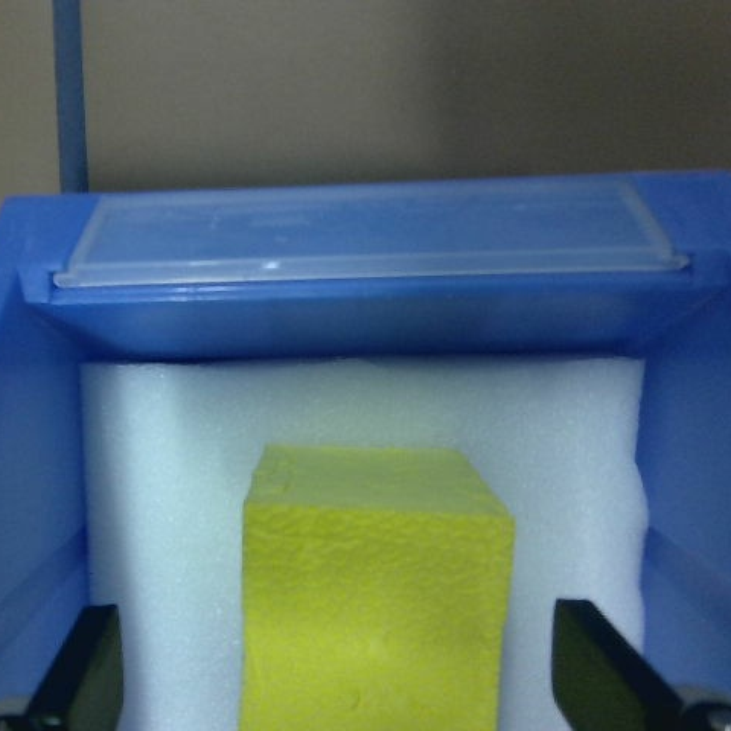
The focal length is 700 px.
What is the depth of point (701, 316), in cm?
18.0
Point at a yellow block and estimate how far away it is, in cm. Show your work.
Pixel: (379, 549)
Opposite edges: (244, 587), (507, 593)
Apparent size = √((507 − 244)² + (593 − 587)²) = 263 px
Physical size ≈ 5.8 cm
Depth = focal length × physical size ÷ apparent size = 700 × 5.8 ÷ 263 = 15.4 cm
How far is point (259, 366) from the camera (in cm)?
21.9
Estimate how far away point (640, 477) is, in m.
0.21
